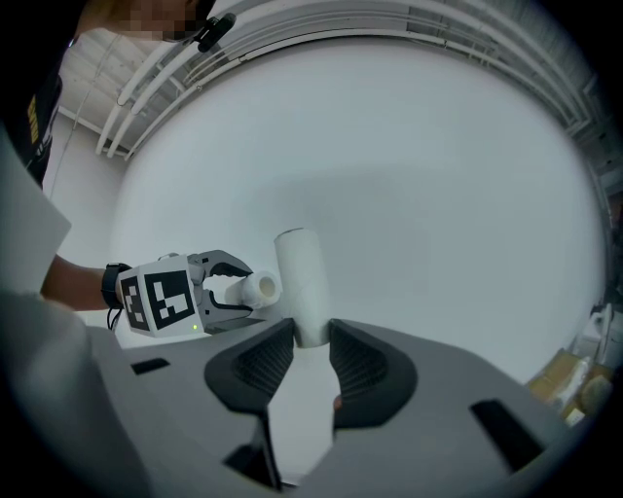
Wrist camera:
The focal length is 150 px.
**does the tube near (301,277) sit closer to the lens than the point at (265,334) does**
no

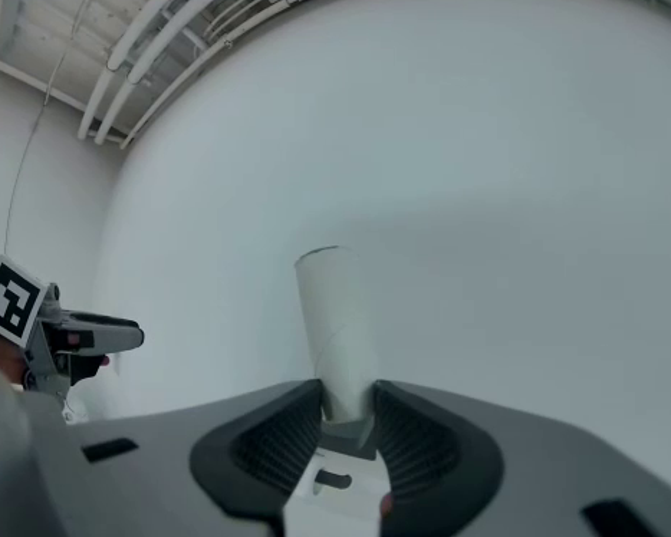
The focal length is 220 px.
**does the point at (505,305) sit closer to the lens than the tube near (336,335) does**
no

